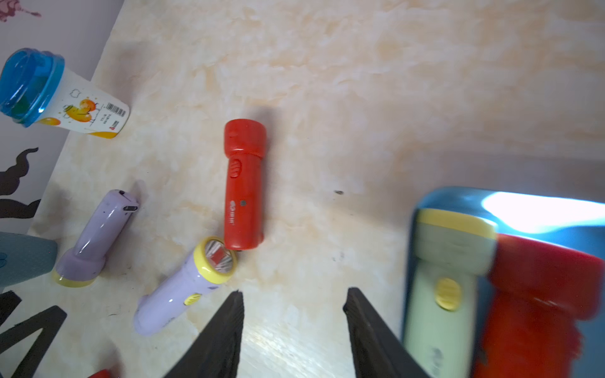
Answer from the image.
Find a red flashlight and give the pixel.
(243,187)
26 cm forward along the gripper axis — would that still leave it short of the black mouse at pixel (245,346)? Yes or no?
Not in the image
